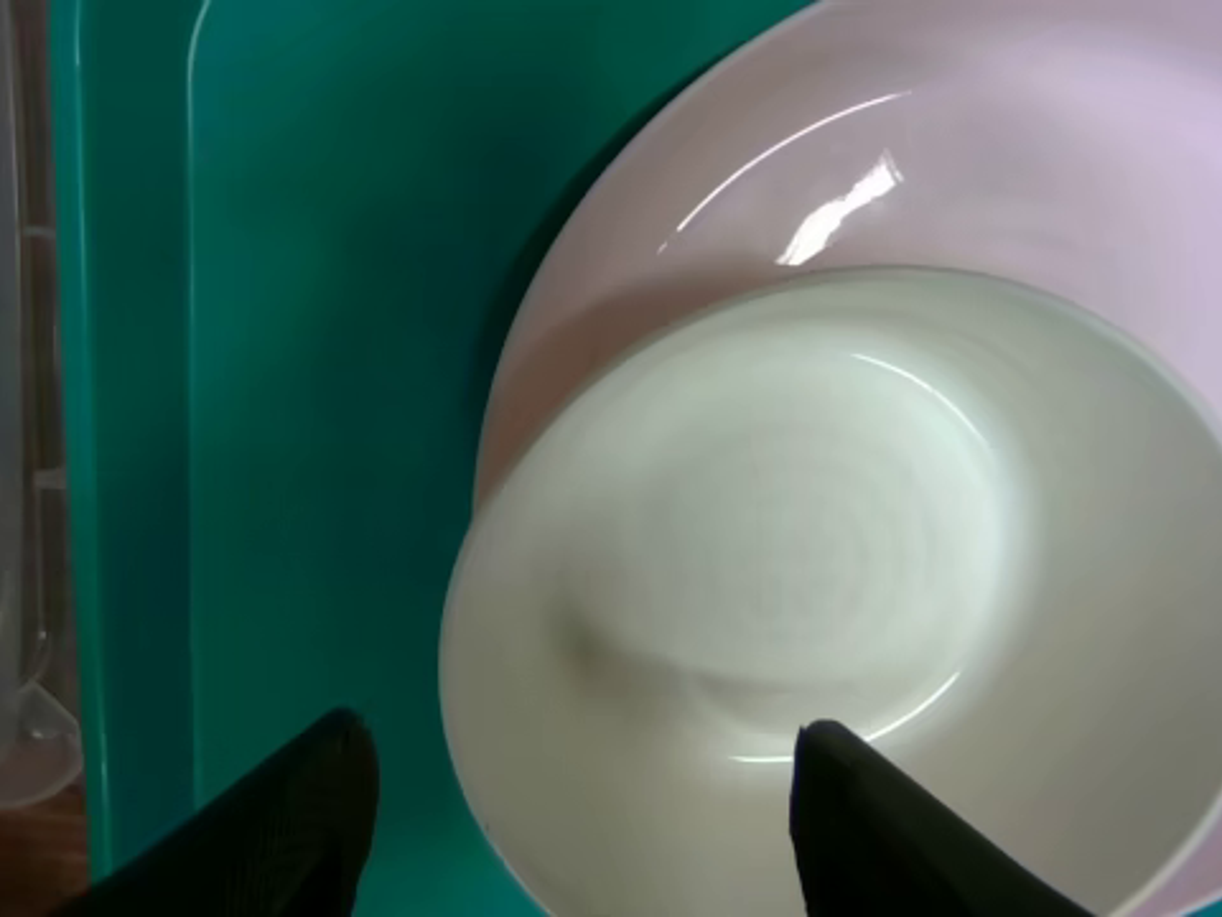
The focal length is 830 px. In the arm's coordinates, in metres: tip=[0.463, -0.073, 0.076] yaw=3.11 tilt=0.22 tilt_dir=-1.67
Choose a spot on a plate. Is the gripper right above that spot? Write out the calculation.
Plate: at (1113, 151)
Where the gripper would land: (577, 556)
Gap right in the picture ≈ 0.092 m
Gap up in the picture ≈ 0.076 m
Picture right, in the arm's axes = (cos(yaw), sin(yaw)) = (cos(3.11), sin(3.11)) = (-1.000, 0.032)
Picture up, in the arm's axes = (-sin(yaw), cos(yaw)) = (-0.032, -1.000)
Move = gap right × picture right + gap up × picture up = 0.092 × (-1.000, 0.032) + 0.076 × (-0.032, -1.000) = (-0.094, -0.073) m
New position = tip + move = (0.463, -0.073) + (-0.094, -0.073) = (0.369, -0.146) m
Distance to move = √((-0.094)² + (-0.073)²) = 0.119 m
Lined up (within 0.02 m)? 0.119 ≥ 0.02, so no
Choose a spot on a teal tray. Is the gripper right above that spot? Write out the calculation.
Teal tray: at (334, 154)
Where the gripper would land: (577, 556)
Gap right in the picture ≈ -0.044 m
Gap up in the picture ≈ 0.074 m
Picture right, in the arm's axes = (cos(yaw), sin(yaw)) = (cos(3.11), sin(3.11)) = (-1.000, 0.032)
Picture up, in the arm's axes = (-sin(yaw), cos(yaw)) = (-0.032, -1.000)
Move = gap right × picture right + gap up × picture up = -0.044 × (-1.000, 0.032) + 0.074 × (-0.032, -1.000) = (0.042, -0.075) m
New position = tip + move = (0.463, -0.073) + (0.042, -0.075) = (0.505, -0.148) m
Distance to move = √(0.042² + (-0.075)²) = 0.086 m
Lined up (within 0.02 m)? 0.086 ≥ 0.02, so no
